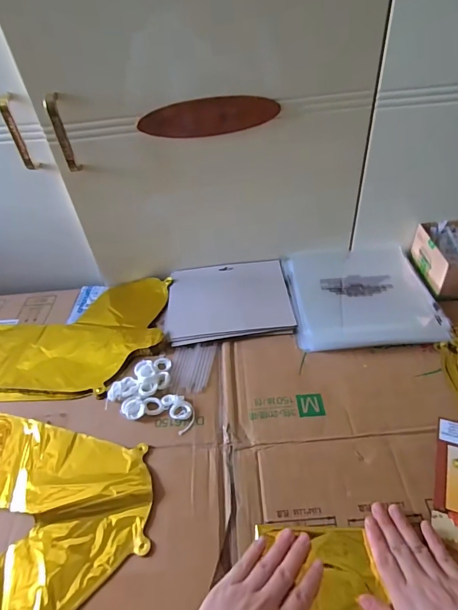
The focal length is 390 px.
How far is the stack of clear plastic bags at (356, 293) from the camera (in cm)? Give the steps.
Endpoints: (298, 333), (450, 322)
Physical size ≈ 24.9 cm
Size in the image = √((450 - 298)² + (333 - 322)²) = 152 px
Distance = focal length × physical size / size in the image = 390 × 24.9 / 152 = 63.9 cm
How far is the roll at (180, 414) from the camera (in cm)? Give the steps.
Endpoints: (176, 402), (188, 430)
Physical size ≈ 3.9 cm
Size in the image = √((188 - 176)² + (430 - 402)²) = 30 px
Distance = focal length × physical size / size in the image = 390 × 3.9 / 30 = 50.7 cm
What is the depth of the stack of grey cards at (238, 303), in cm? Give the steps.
Endpoints: (164, 321), (291, 303)
Physical size ≈ 21.4 cm
Size in the image = √((291 - 164)² + (321 - 303)²) = 128 px
Distance = focal length × physical size / size in the image = 390 × 21.4 / 128 = 65.2 cm
